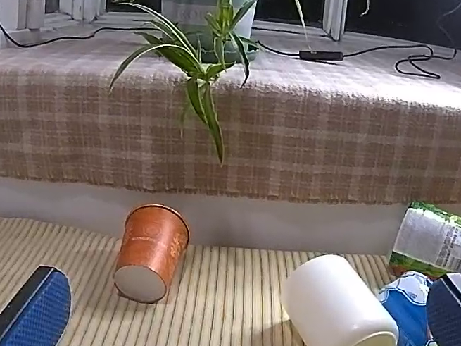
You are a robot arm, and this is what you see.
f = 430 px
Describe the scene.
A striped cloth surface lies in front of a ledge covered with a checked fabric, where a leafy plant hangs over the edge. Several items, including cup-like containers and printed packaging, lie on the stripes. Two blue-and-black gripper fingers show at the bottom corners.

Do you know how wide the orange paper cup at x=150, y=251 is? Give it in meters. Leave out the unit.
0.061

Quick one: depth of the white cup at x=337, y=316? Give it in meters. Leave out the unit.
0.317

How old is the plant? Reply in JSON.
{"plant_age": null, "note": "can't tell from the photo"}

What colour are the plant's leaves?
The plant's leaves are green.

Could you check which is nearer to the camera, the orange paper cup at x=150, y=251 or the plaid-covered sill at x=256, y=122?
orange paper cup

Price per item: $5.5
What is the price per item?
The price per item is $5.5.

